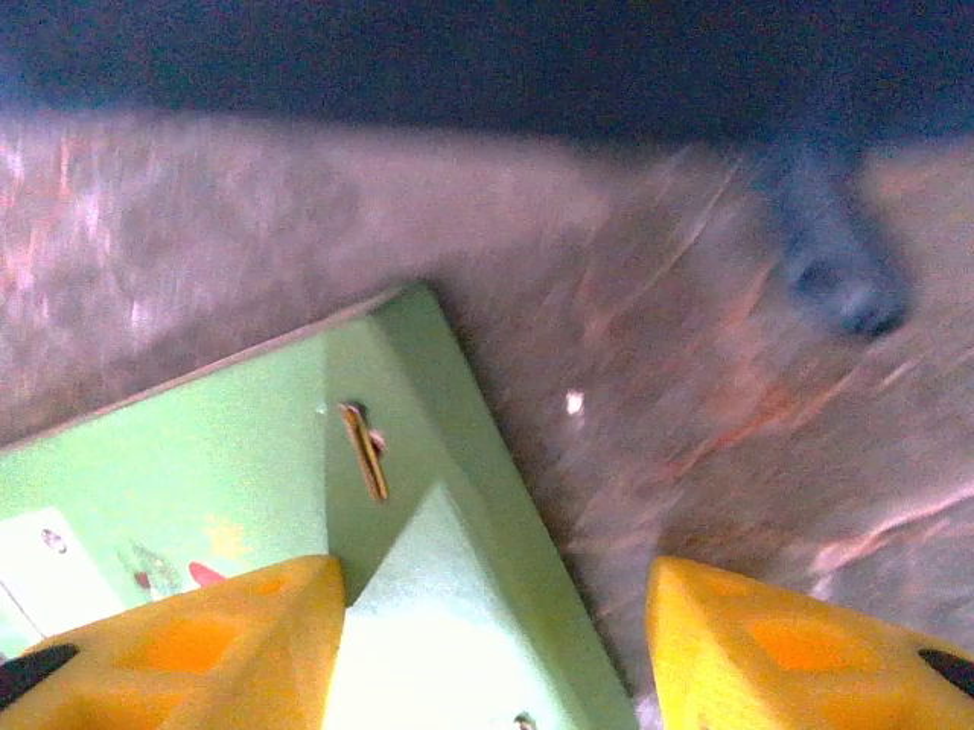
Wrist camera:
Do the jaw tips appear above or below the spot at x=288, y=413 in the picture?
below

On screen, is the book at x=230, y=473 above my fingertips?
yes

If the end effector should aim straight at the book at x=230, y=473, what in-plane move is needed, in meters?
left: 0.042 m / up: 0.016 m

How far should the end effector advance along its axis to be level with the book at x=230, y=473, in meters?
approx. 0.008 m

